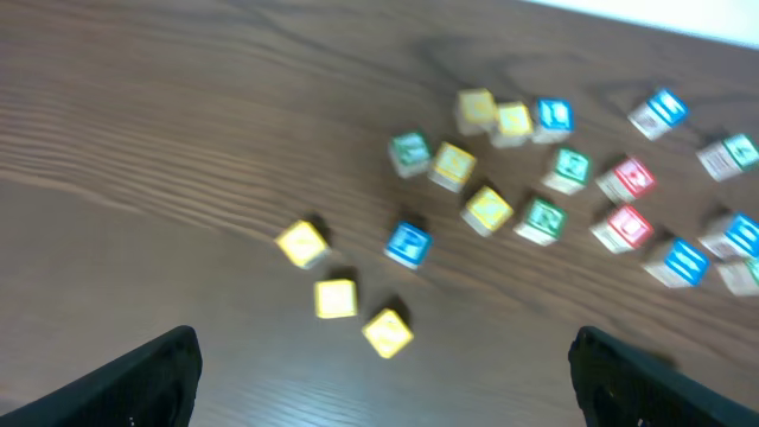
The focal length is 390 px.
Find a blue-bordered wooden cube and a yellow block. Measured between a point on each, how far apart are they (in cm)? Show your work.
Blue-bordered wooden cube: at (409, 243), depth ≈ 34.3 cm
Yellow block: at (336, 291), depth ≈ 33.1 cm
Difference across the image ≈ 7.5 cm
Depth difference = 34.3 - 33.1 = 1.2 cm
Distance = sqrt(difference across the image^2 + depth difference^2) = sqrt(7.5^2 + 1.2^2) = 7.6 cm
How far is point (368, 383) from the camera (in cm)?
34.1
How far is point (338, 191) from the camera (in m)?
0.386
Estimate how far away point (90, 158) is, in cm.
39.3
